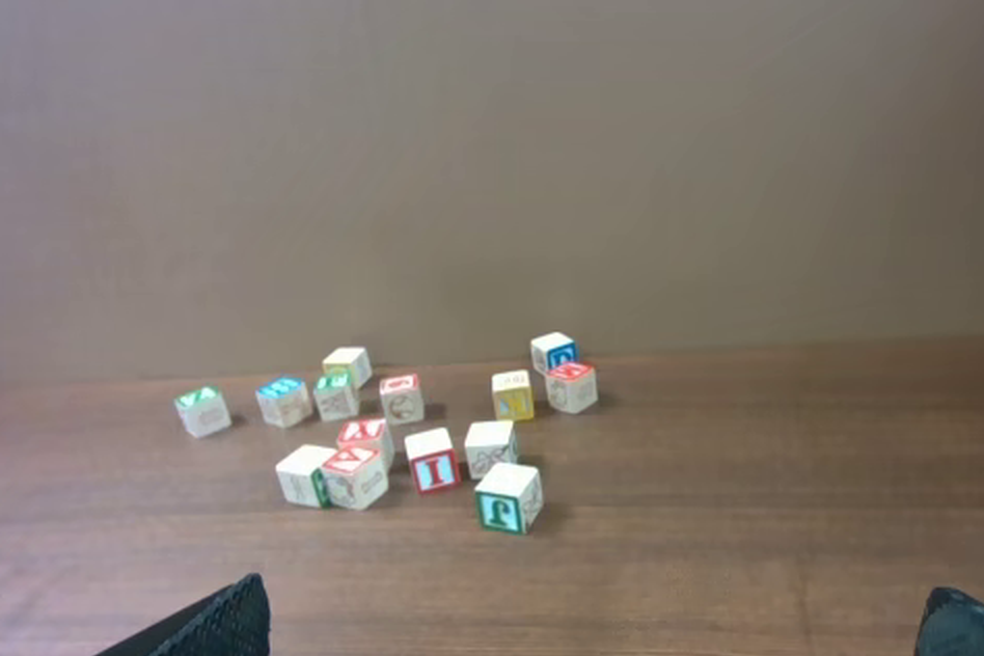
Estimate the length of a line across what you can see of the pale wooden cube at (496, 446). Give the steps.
Physical size ≈ 3.5 cm
Edge pixels: (465, 453), (516, 442)
Apparent size = √((516 − 465)² + (453 − 442)²) = 52 px
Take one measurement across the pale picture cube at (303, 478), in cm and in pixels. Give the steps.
Physical size ≈ 3.9 cm
Edge pixels: (300, 503), (307, 446)
Apparent size = √((307 − 300)² + (503 − 446)²) = 57 px
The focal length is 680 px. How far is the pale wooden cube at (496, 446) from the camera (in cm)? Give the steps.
Distance = focal length × physical size ÷ apparent size = 680 × 3.5 ÷ 52 = 45.8 cm
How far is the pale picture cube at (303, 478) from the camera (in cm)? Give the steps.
Distance = focal length × physical size ÷ apparent size = 680 × 3.9 ÷ 57 = 46.5 cm
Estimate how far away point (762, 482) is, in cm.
43.4
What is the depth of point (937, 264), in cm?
58.2
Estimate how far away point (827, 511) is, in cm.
40.0
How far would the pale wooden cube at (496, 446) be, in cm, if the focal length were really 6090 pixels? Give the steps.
Distance = focal length × physical size ÷ apparent size = 6090 × 3.5 ÷ 52 = 409.9 cm
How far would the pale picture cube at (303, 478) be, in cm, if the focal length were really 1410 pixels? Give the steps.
Distance = focal length × physical size ÷ apparent size = 1410 × 3.9 ÷ 57 = 96.5 cm
